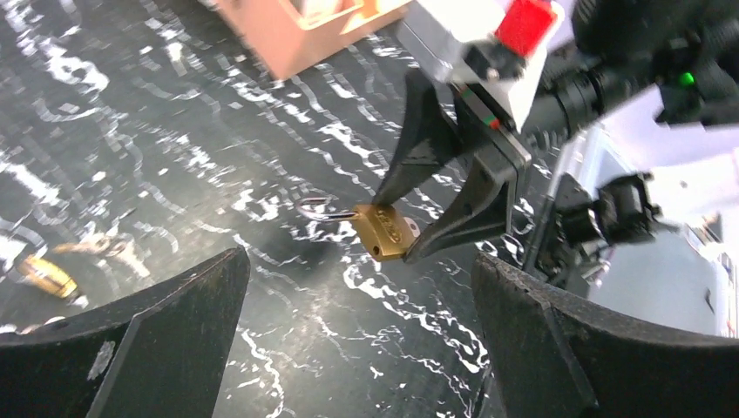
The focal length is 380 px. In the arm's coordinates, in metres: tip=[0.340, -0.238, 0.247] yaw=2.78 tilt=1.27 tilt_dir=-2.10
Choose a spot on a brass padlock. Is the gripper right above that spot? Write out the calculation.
Brass padlock: at (389, 231)
Going straight down, the gripper lands at: (238, 309)
Error right in the picture ~ 0.079 m
Error up in the picture ~ 0.050 m
Picture right, in the arm's axes = (cos(yaw), sin(yaw)) = (cos(2.78), sin(2.78)) = (-0.935, 0.354)
Picture up, in the arm's axes = (-sin(yaw), cos(yaw)) = (-0.354, -0.935)
Move = error right * picture right + error up * picture up = 0.079 * (-0.935, 0.354) + 0.050 * (-0.354, -0.935) = (-0.092, -0.019) m
Goal = tip + move = (0.340, -0.238) + (-0.092, -0.019) = (0.248, -0.257) m
Distance to move = sqrt((-0.092)**2 + (-0.019)**2) = 0.094 m
Lined up (within 0.02 m)? 0.094 >= 0.02, so no
